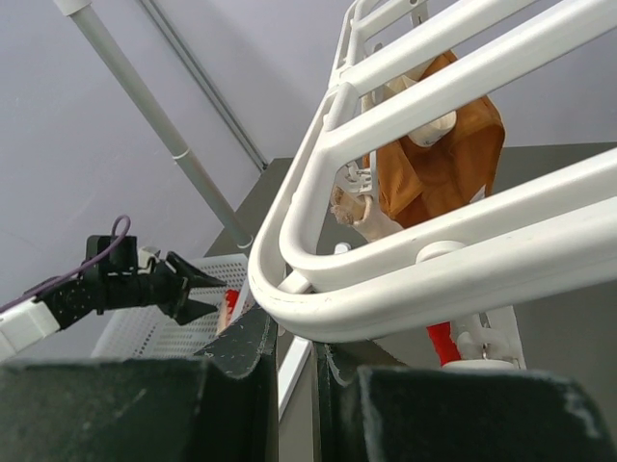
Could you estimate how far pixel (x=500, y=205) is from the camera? 7.4 centimetres
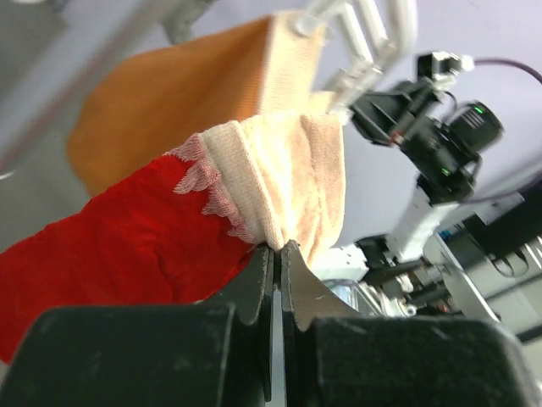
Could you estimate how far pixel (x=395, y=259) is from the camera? 70.6 centimetres
